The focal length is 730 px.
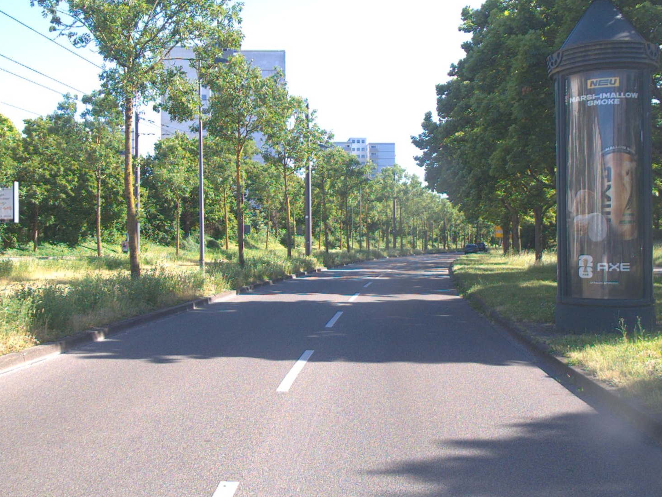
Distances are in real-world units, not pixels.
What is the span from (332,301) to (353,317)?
3756mm

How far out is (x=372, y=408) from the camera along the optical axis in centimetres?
688

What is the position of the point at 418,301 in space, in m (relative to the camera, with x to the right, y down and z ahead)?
(2.28, 1.33, 19.26)

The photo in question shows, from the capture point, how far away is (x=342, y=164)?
45.4 m

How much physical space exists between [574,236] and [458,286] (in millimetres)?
13757

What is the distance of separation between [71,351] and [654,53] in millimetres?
11399

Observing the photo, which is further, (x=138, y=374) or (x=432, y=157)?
(x=432, y=157)

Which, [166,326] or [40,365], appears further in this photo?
[166,326]

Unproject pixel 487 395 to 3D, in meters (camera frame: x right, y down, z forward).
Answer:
(1.62, 1.45, 7.69)

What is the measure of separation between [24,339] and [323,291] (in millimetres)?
13418

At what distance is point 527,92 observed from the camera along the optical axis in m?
14.1

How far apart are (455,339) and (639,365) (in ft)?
13.8

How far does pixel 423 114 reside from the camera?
48049 millimetres

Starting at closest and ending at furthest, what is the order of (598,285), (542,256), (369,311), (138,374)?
(138,374) < (598,285) < (369,311) < (542,256)

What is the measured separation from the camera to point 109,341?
10966 millimetres

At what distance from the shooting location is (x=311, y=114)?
34.9 meters

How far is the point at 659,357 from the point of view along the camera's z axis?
8.39 m

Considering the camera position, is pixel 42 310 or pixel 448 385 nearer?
pixel 448 385

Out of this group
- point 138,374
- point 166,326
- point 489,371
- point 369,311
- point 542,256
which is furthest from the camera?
point 542,256

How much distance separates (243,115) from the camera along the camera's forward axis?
25362 mm

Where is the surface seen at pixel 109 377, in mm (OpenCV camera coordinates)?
(-2455, 1369, 8071)

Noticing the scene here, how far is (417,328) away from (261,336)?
10.4 feet

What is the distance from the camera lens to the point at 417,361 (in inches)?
387
